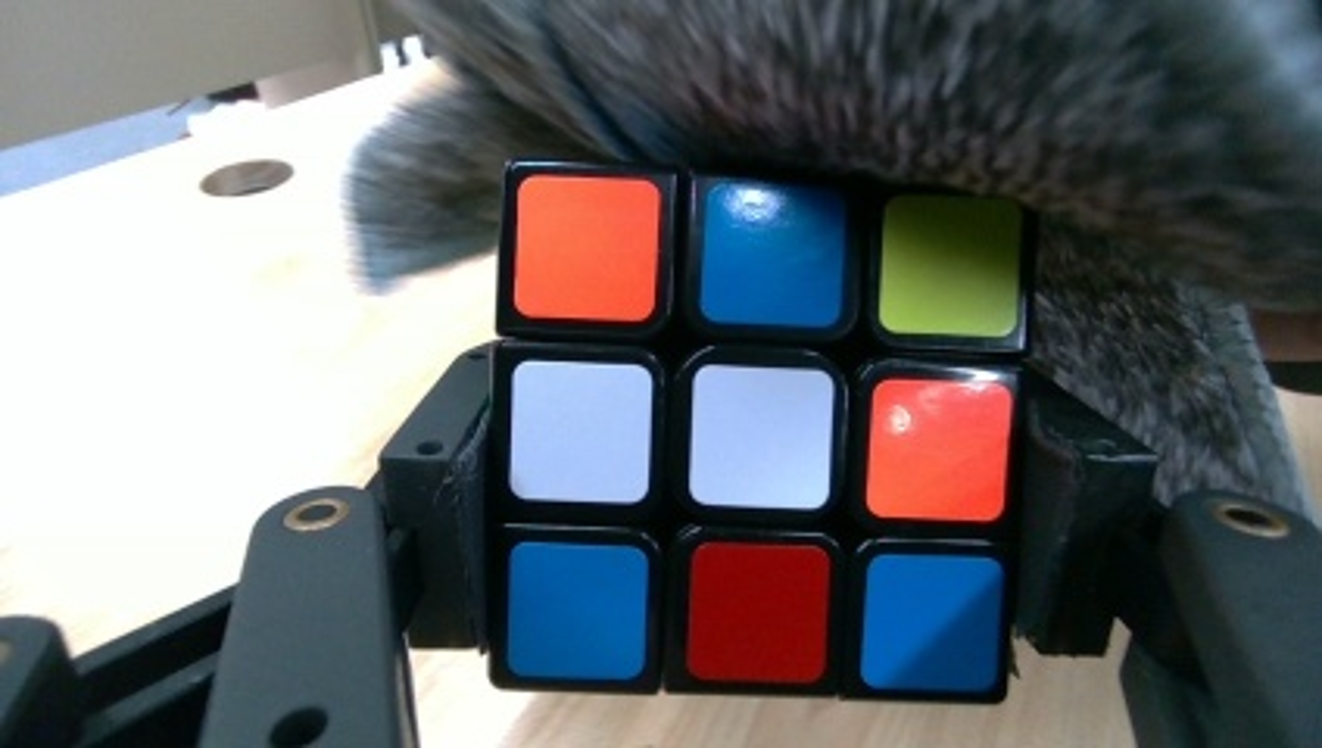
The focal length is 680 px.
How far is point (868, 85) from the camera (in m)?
0.078
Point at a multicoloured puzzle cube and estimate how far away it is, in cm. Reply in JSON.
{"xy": [765, 328], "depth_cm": 8.0}
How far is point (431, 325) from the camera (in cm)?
27.6
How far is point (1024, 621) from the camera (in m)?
0.079
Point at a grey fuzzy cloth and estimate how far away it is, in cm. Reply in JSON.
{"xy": [1127, 113], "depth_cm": 7.3}
